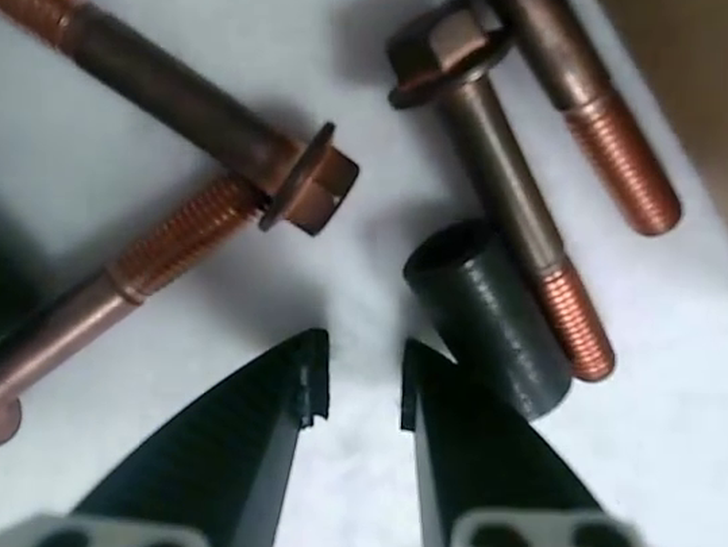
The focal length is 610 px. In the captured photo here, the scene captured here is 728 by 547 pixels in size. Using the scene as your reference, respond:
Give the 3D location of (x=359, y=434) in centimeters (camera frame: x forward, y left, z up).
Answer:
(13.9, 0.1, -3.6)

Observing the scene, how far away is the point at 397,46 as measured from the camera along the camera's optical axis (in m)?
0.097

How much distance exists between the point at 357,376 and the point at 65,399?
63mm

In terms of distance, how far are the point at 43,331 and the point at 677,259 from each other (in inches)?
4.89

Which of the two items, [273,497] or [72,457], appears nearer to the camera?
[273,497]

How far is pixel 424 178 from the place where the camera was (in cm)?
11.7

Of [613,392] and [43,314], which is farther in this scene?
[613,392]

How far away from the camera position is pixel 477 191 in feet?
0.367

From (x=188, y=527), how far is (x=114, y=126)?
0.069m

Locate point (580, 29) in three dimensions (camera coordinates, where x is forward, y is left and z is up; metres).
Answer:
(0.100, -0.035, 0.040)

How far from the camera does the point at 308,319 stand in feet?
0.419

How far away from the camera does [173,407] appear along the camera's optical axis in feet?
0.441

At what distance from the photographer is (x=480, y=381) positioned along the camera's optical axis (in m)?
0.118

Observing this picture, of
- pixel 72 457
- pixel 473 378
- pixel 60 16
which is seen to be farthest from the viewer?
pixel 72 457

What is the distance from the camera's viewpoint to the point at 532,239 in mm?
113

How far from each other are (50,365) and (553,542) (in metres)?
0.096

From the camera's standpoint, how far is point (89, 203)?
4.48 inches

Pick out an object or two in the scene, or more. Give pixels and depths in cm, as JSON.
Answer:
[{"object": "dark sleeve", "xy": [489, 316], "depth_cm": 11.3}]
